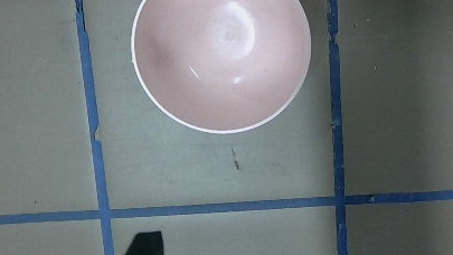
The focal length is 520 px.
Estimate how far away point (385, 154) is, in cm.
51.5
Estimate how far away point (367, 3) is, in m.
0.490
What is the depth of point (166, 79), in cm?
46.2
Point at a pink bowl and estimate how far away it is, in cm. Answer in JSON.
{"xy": [222, 30], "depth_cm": 48.7}
